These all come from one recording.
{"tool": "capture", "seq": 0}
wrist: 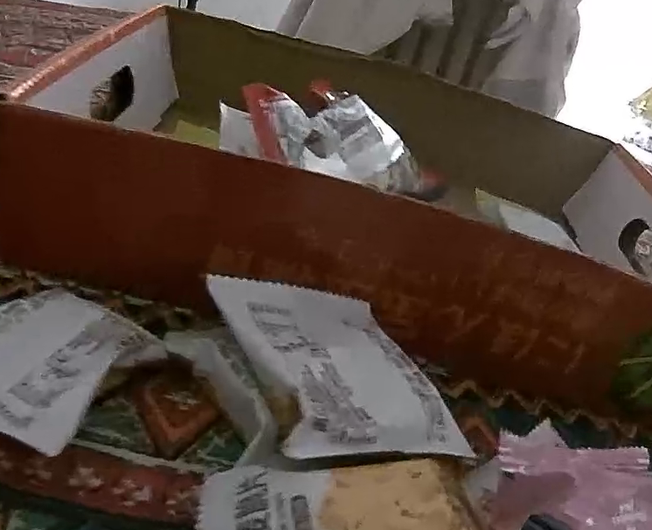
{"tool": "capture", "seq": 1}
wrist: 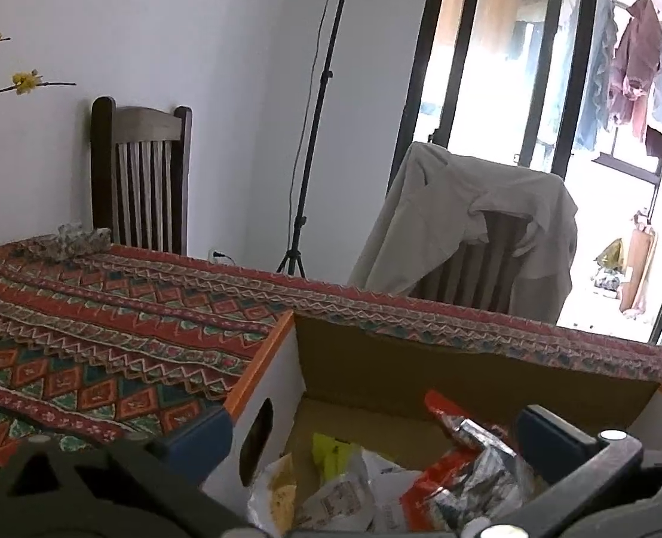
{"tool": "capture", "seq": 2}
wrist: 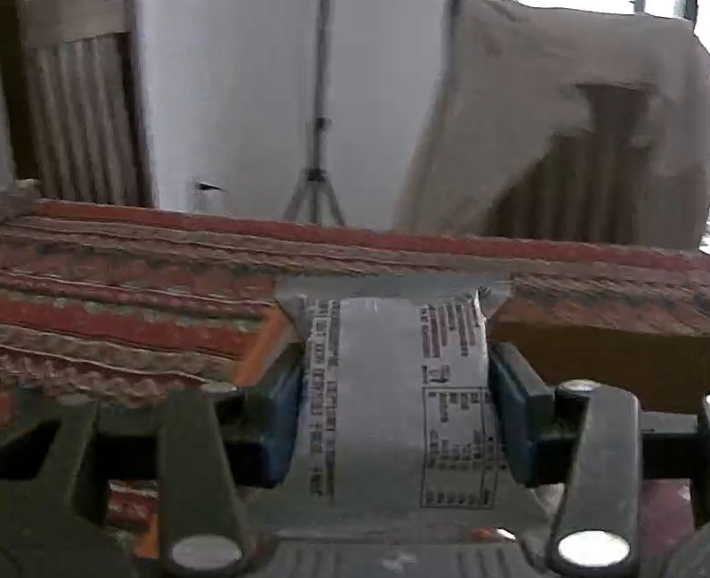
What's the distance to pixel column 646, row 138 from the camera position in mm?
approx. 1068 mm
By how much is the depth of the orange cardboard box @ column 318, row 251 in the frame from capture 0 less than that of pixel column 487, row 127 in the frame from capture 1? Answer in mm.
1690 mm
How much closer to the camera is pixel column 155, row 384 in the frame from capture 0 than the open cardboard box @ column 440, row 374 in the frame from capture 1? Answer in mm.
114 mm
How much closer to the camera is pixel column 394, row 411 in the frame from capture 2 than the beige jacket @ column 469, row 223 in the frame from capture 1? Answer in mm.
990 mm
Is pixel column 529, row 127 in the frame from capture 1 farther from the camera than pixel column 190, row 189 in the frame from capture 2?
yes
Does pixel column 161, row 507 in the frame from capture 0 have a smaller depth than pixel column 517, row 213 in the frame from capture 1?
yes
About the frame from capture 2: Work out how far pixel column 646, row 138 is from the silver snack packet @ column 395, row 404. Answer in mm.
approx. 1099 mm
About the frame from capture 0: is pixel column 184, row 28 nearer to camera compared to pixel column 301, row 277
no
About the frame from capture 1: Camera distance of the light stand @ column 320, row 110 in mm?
approx. 1615 mm
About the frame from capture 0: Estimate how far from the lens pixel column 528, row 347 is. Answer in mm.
approx. 252 mm
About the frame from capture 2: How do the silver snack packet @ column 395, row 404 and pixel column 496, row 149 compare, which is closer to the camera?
the silver snack packet @ column 395, row 404
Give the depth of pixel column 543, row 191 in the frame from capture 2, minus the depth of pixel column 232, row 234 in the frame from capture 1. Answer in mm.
-593 mm
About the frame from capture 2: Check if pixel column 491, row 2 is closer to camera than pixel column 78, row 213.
no
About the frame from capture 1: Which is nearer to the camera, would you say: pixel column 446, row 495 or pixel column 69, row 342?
pixel column 446, row 495
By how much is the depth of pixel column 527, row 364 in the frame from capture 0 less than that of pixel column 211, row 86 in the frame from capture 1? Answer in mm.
972 mm
